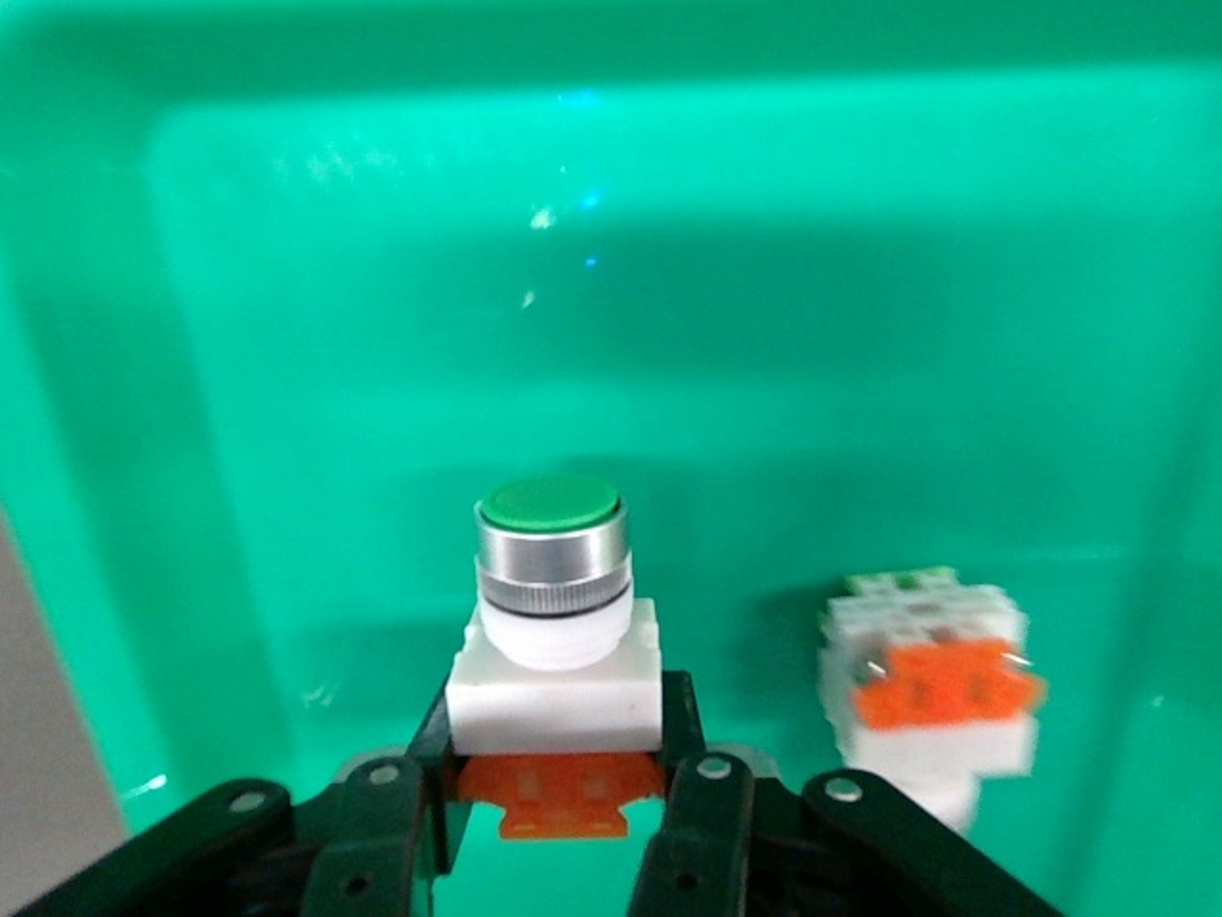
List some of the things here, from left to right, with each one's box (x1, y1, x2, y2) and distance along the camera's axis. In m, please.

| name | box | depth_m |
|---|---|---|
| green plastic bin | [0, 0, 1222, 915] | 0.148 |
| white orange switch block | [821, 567, 1046, 829] | 0.149 |

